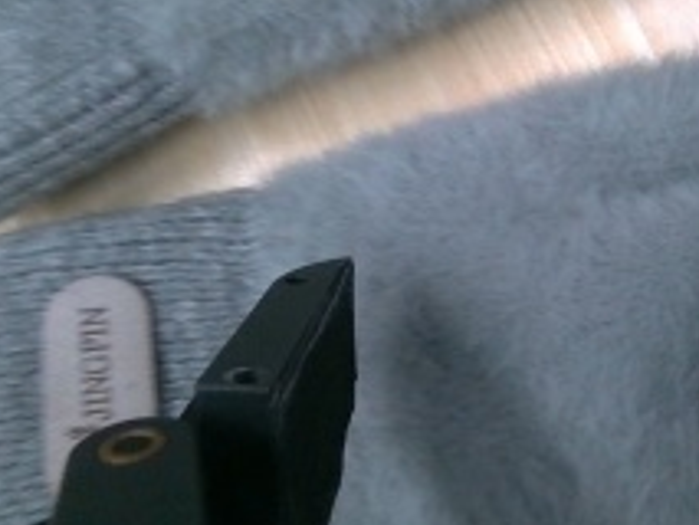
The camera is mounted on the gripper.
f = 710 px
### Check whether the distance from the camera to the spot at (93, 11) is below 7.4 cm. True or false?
False

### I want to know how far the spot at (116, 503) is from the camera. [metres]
Approx. 0.059 m

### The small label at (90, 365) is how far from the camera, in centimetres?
Approx. 12.1 cm

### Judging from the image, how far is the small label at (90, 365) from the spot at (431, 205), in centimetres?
Approx. 6.0 cm

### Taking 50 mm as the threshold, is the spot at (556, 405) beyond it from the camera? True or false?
True

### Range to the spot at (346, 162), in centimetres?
Approx. 12.6 cm

